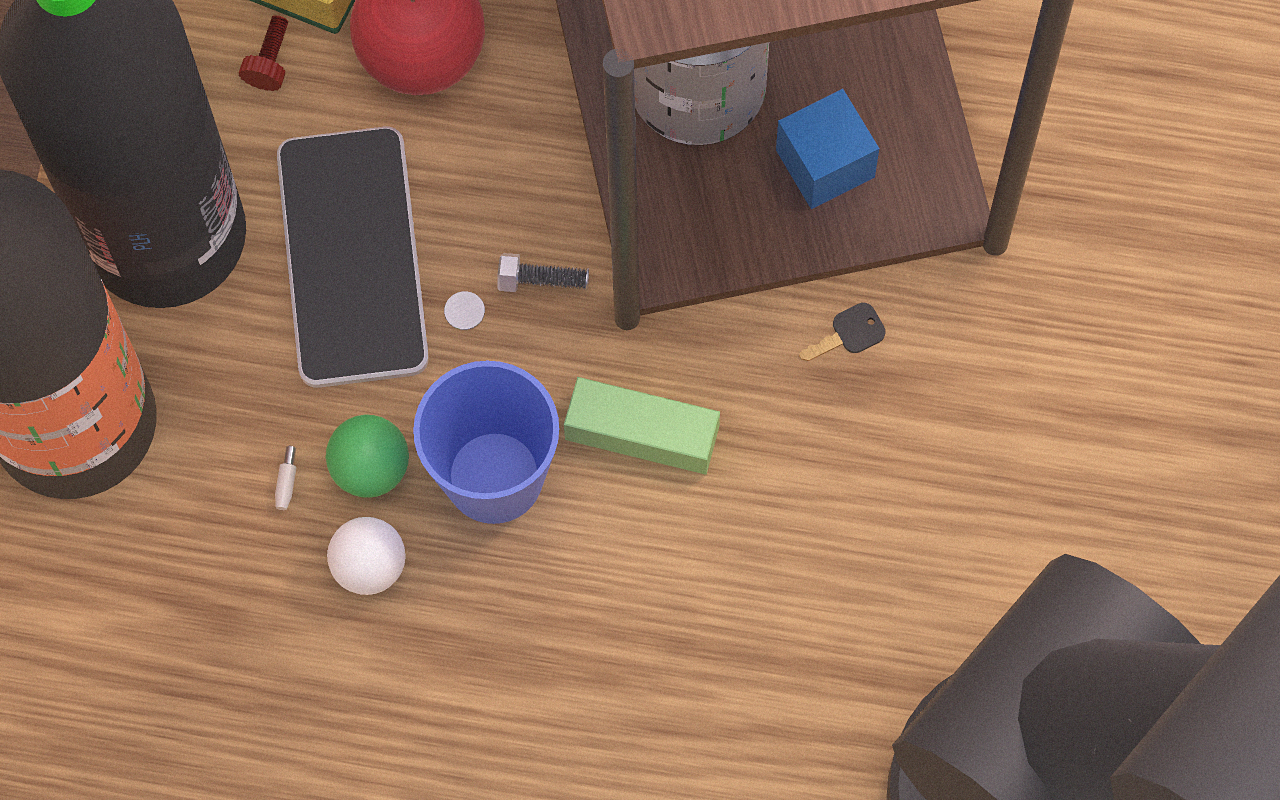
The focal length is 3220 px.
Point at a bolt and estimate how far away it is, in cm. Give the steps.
Pixel: (536, 274)
Opposite edges: (498, 271), (588, 278)
Span in the image = sqrt((588 - 498)^2 + (278 - 271)^2) = 90 px
Actual span: about 4.8 cm
Depth = focal length * actual span / span in the image = 3220 * 4.8 / 90 = 171.7 cm
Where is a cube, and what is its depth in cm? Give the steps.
Pixel: (827, 148)
Opposite edges: (806, 107), (848, 190)
Span in the image = sqrt((848 - 806)^2 + (190 - 107)^2) = 93 px
Actual span: about 5.1 cm
Depth = focal length * actual span / span in the image = 3220 * 5.1 / 93 = 176.6 cm
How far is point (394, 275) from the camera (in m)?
1.707
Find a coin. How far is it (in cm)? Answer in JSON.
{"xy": [464, 310], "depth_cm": 170.7}
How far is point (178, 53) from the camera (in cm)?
150.0
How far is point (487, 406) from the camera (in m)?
1.654
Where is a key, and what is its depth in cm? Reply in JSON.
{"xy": [850, 332], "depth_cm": 170.0}
